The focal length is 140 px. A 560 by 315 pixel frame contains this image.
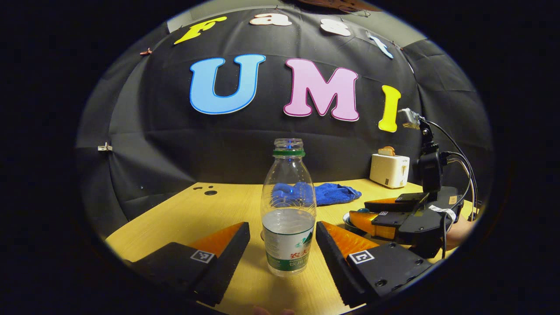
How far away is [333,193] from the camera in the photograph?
0.447m

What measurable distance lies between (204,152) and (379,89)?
0.919 meters

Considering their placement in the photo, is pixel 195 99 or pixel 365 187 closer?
pixel 195 99

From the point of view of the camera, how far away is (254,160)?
1.863ft

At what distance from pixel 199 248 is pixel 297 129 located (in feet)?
1.722

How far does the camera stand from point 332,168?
62.8 cm

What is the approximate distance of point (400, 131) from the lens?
23.46 inches

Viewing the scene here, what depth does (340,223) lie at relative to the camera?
308 millimetres

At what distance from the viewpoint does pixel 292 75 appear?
0.459 m

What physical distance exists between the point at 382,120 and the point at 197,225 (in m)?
0.895

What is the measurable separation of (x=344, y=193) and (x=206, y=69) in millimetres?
762

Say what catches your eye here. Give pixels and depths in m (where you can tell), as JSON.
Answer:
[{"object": "wooden table", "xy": [183, 218], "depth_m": 0.288}, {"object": "clear water bottle", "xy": [289, 210]}]

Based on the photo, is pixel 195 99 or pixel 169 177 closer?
pixel 195 99

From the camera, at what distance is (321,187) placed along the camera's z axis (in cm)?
51.7

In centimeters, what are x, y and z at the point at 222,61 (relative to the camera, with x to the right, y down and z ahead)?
(-25.1, -46.3, 40.1)

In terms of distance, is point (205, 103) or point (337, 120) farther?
point (337, 120)

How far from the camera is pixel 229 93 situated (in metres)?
0.447

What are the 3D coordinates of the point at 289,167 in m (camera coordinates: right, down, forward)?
(0.005, 0.007, 0.124)
